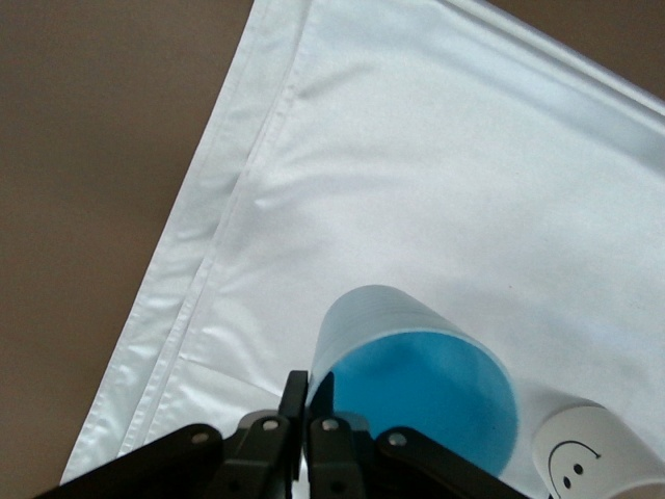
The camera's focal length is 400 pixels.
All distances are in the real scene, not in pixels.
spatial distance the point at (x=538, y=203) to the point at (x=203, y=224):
27.6 centimetres.
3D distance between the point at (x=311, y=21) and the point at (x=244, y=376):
30.6 centimetres.
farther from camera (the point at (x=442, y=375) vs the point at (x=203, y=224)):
The point at (x=203, y=224).
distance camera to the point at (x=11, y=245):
35.9 centimetres.
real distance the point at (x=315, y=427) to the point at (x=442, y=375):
10.9 centimetres.
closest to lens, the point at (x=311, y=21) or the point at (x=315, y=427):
The point at (x=315, y=427).
